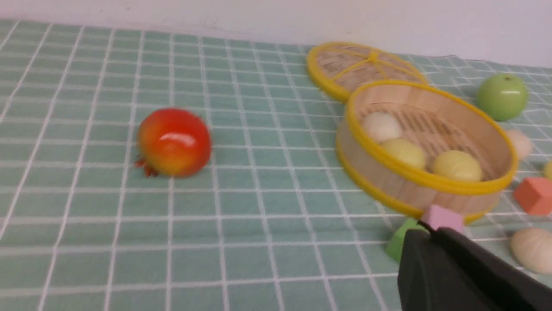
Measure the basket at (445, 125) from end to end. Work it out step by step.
Real span ≈ 19.9 cm
Opposite edges: (345, 113), (500, 191)
Span in the image = sqrt((500 - 345)^2 + (191 - 113)^2) = 174 px
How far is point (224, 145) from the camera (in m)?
0.501
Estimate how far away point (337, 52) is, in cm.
71.1
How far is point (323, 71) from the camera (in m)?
0.668
